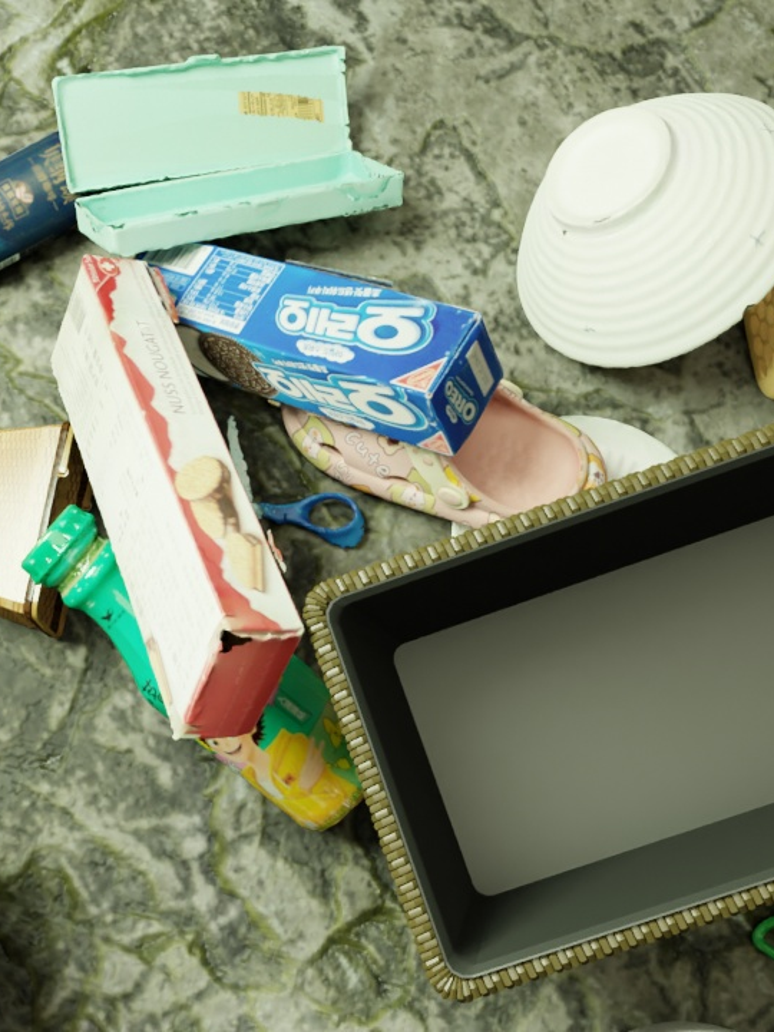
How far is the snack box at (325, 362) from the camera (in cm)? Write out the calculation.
Endpoints: (145, 262), (502, 371)
Real span: about 20.3 cm
Span in the image = sqrt((502 - 145)^2 + (371 - 262)^2) = 373 px
Focal length: about 1320 px
Distance from the camera = focal length * real span / span in the image = 1320 * 20.3 / 373 = 71.8 cm
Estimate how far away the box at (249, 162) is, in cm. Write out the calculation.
Endpoints: (77, 226), (402, 173)
Real span: about 19.1 cm
Span in the image = sqrt((402 - 77)^2 + (226 - 173)^2) = 329 px
Distance from the camera = focal length * real span / span in the image = 1320 * 19.1 / 329 = 76.6 cm
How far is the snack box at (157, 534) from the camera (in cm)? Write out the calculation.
Endpoints: (90, 256), (251, 732)
Real span: about 24.7 cm
Span in the image = sqrt((251 - 90)^2 + (732 - 256)^2) = 502 px
Distance from the camera = focal length * real span / span in the image = 1320 * 24.7 / 502 = 64.9 cm
